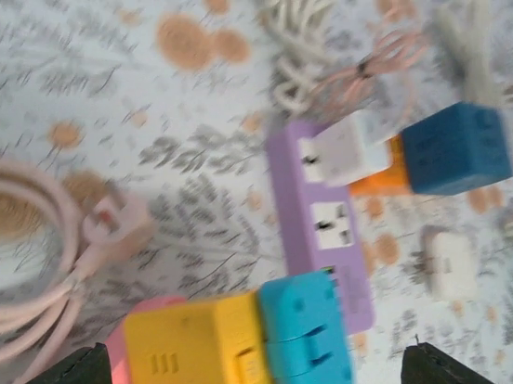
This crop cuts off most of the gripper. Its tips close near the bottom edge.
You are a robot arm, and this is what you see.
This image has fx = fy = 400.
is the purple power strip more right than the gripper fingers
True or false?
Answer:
true
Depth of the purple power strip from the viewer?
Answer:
11.2 inches
